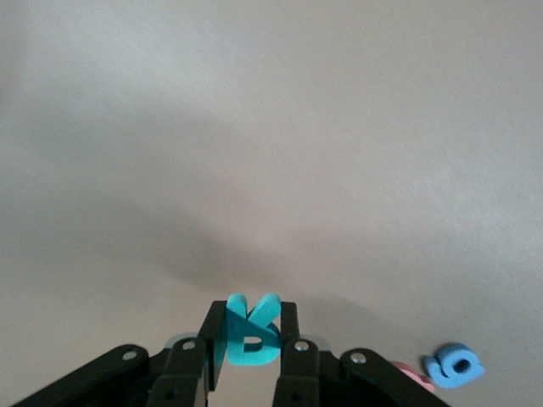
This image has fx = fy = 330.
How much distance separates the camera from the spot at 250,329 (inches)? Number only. 5.9
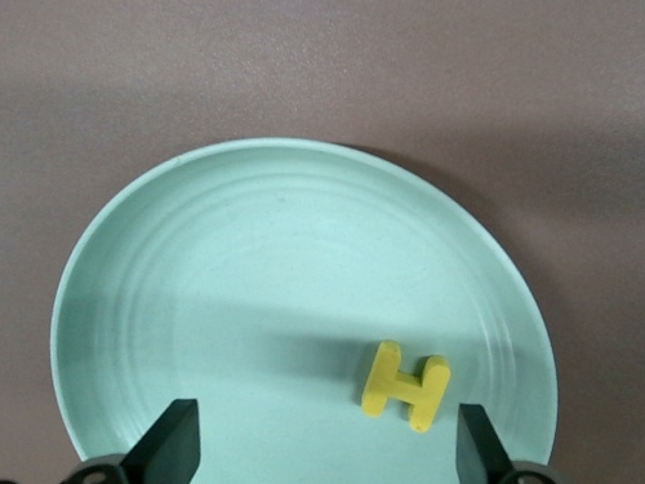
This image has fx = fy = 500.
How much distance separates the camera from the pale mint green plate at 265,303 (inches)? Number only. 8.3
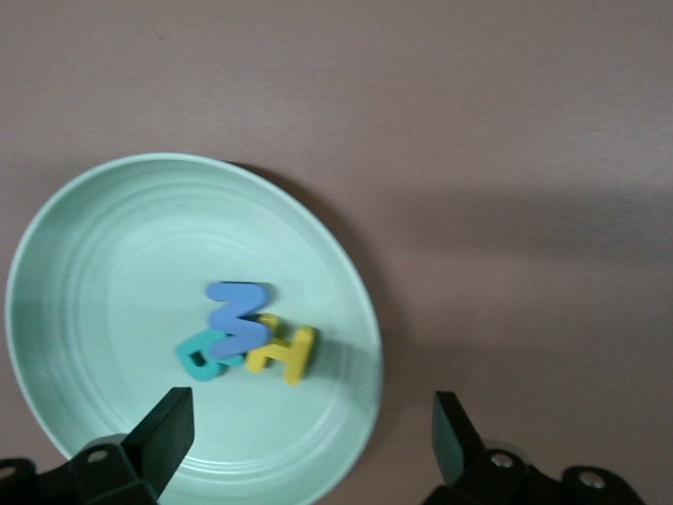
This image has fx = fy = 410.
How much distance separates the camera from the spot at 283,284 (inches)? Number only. 8.3
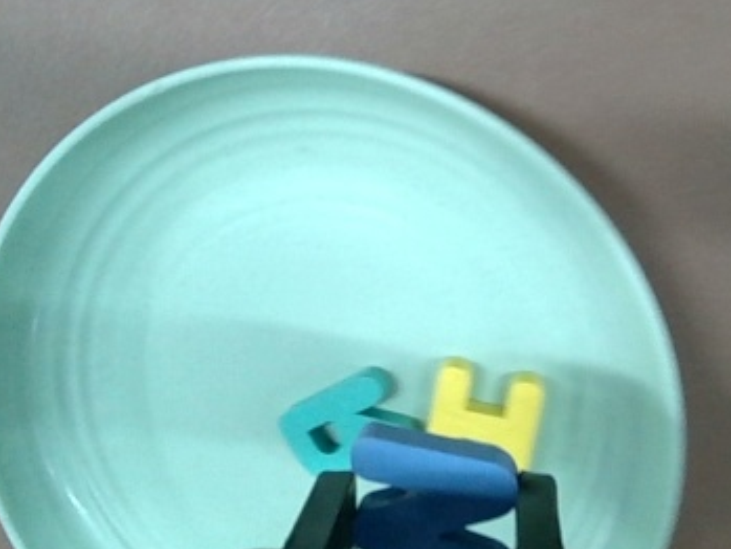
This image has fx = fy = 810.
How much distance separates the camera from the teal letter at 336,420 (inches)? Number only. 9.3
